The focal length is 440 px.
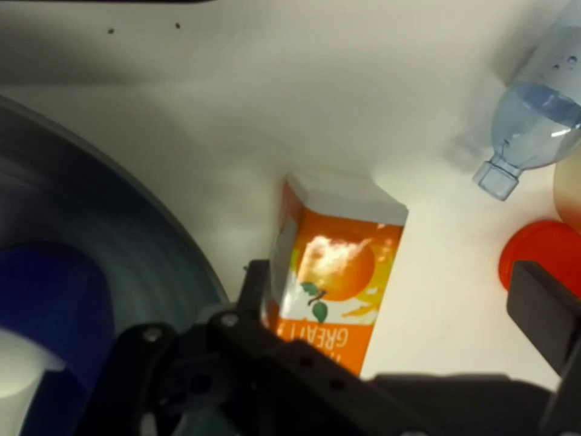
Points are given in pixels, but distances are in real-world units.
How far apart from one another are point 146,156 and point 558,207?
199 millimetres

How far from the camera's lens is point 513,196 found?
0.22 metres

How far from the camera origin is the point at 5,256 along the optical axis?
0.15 metres

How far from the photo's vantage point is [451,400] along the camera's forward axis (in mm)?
89

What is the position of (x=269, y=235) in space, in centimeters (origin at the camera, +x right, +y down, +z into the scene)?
(-0.9, 0.8, 20.2)

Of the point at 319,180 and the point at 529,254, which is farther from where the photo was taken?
the point at 529,254

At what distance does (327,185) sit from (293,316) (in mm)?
49

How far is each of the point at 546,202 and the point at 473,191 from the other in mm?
43

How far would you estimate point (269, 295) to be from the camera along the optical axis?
16.2 cm

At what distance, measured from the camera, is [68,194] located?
17.1 centimetres

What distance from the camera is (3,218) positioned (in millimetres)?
176

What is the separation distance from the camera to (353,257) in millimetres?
155

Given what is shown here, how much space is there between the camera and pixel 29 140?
154mm

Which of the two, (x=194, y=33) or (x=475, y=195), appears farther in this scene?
(x=475, y=195)

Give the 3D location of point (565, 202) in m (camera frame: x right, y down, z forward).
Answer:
(0.136, -0.008, 0.216)

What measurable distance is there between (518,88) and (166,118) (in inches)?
5.65

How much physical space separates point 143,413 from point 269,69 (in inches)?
5.28

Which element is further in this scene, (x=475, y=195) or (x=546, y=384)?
(x=546, y=384)

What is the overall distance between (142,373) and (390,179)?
0.14 metres

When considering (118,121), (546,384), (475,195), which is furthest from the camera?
(546,384)

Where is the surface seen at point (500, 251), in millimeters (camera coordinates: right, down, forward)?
(108, 17, 226)

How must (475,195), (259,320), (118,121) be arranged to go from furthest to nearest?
(475,195), (118,121), (259,320)

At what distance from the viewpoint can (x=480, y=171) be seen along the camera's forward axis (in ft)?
0.63
